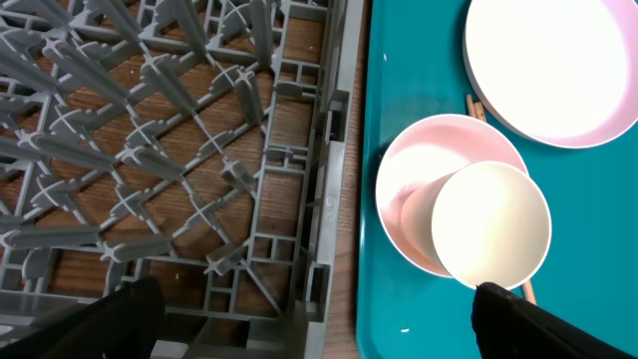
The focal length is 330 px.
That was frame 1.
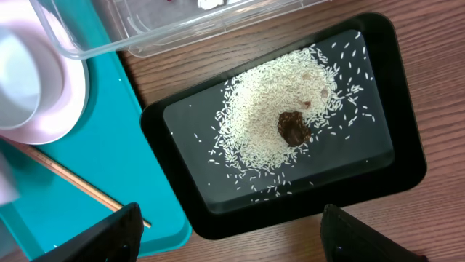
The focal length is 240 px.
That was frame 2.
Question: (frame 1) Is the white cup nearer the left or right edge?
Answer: right

